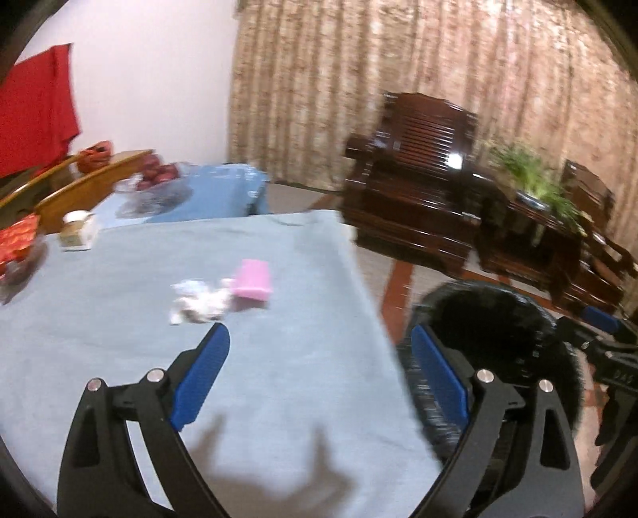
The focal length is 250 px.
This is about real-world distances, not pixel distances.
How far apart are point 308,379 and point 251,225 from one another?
13.02 inches

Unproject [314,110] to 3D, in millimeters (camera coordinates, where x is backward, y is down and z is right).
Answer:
(-1903, -1344, -63)

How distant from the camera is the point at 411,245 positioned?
4.251ft

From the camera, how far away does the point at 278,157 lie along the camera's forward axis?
2231 millimetres

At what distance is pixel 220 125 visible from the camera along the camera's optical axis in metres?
2.089

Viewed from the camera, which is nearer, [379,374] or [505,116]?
[379,374]

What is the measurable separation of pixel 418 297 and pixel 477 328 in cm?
77.0

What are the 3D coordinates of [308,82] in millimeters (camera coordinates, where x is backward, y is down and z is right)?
(-1766, -1592, -109)

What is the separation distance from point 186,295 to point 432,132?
183.6cm

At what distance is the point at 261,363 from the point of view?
255 millimetres

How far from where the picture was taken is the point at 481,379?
6.3 centimetres

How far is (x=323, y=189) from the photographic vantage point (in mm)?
2266

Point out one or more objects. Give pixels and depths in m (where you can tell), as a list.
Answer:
- pink packet (253,279): 0.314 m
- blue-grey table cloth (120,259): 0.376 m
- fruit bowl (156,179): 0.547 m
- bin (499,315): 0.353 m
- crumpled white tissue (199,305): 0.268 m
- small box (78,231)

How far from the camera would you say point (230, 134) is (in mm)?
2267

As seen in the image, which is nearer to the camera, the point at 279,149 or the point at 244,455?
the point at 244,455

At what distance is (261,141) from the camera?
7.210ft

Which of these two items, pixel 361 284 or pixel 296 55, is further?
pixel 296 55

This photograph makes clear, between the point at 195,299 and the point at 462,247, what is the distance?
1.293 metres
